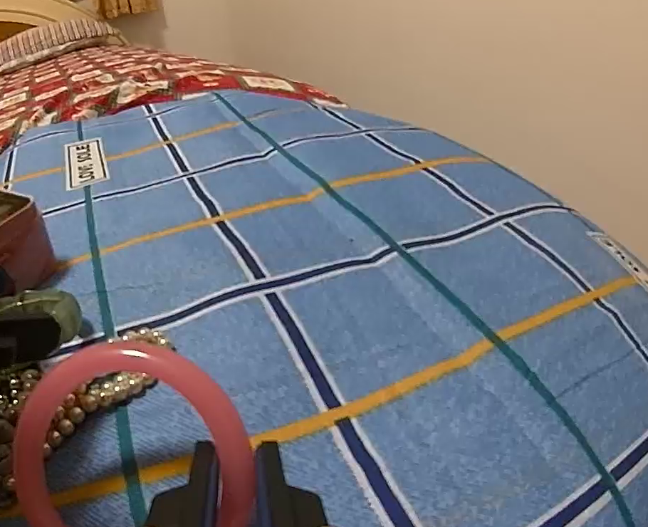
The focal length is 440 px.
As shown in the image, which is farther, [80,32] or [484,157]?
[80,32]

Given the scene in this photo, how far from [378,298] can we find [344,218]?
73mm

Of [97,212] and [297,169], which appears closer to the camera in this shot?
[97,212]

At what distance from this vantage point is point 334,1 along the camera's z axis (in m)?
1.535

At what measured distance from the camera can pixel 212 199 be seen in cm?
28.7

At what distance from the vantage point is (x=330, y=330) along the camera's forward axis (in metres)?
0.189

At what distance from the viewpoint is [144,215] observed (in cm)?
27.2

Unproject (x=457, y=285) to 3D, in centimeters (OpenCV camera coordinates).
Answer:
(6.7, 0.9, 21.1)

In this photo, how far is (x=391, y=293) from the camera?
0.209m

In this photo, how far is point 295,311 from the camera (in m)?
0.198

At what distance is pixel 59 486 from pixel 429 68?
1482 mm

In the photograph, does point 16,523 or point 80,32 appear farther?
point 80,32

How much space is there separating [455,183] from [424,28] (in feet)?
4.059

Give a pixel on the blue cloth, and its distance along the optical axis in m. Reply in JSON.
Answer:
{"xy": [387, 322], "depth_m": 0.193}

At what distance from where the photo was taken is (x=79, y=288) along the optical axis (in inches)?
8.36

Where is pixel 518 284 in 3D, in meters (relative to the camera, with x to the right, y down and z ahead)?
(0.102, 0.007, 0.211)

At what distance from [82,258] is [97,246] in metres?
0.013

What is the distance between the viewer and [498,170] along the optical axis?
324 millimetres

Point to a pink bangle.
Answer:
(130, 355)
